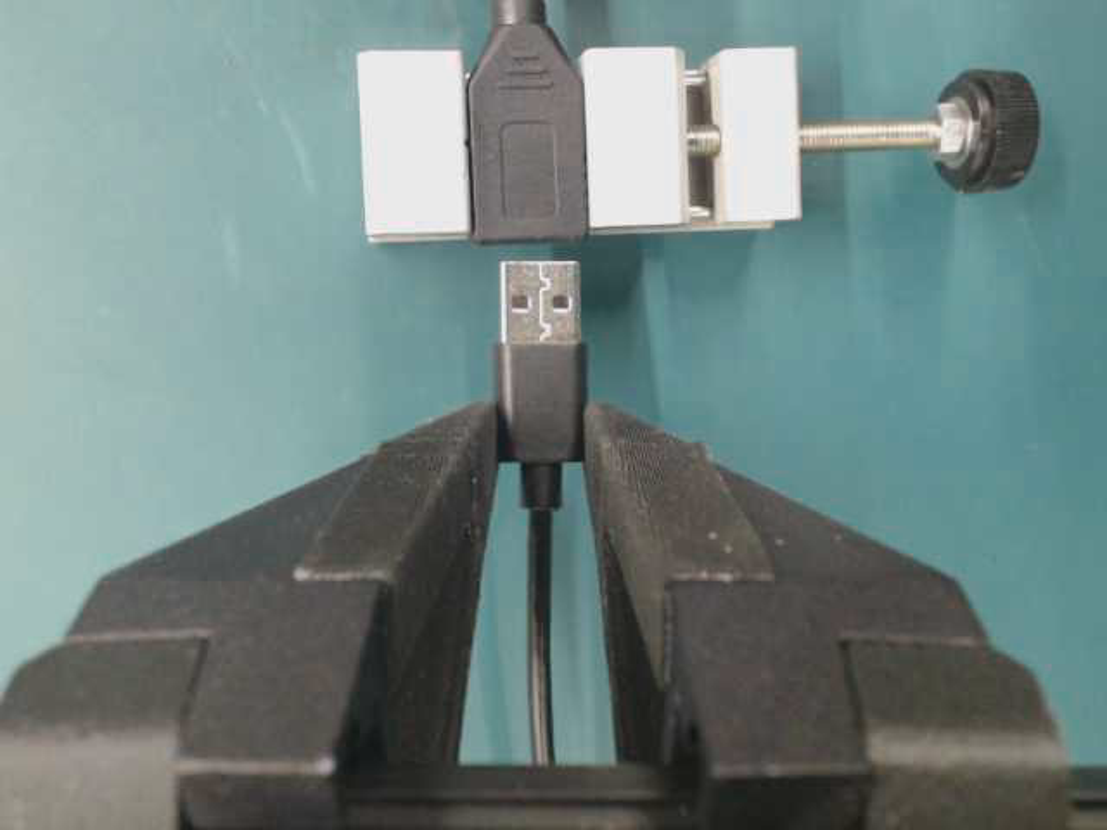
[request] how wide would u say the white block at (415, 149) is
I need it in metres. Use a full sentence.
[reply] Edge to edge, the white block at (415, 149) spans 0.015m.
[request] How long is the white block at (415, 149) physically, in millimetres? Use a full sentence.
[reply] The length of the white block at (415, 149) is about 27mm.
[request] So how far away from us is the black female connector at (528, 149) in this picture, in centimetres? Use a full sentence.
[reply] The black female connector at (528, 149) lies at roughly 16.5cm from the camera.
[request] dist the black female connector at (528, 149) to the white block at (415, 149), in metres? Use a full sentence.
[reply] Taking depth into account, the black female connector at (528, 149) and the white block at (415, 149) are 0.016m apart.
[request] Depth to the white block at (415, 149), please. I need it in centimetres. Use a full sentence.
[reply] The white block at (415, 149) has a depth from the camera of 16.2cm.
